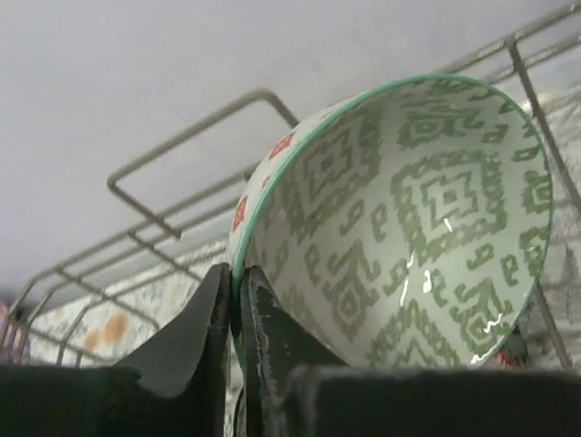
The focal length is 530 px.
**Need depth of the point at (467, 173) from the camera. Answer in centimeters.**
It's 20.9 cm away.

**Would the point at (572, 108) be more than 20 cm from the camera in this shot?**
Yes.

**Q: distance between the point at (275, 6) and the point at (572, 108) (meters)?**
About 0.243 m.

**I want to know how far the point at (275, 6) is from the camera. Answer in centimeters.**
Approximately 39.1 cm.

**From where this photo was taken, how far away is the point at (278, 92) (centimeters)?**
Approximately 45.7 cm.

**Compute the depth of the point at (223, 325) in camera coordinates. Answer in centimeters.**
10.0 cm.

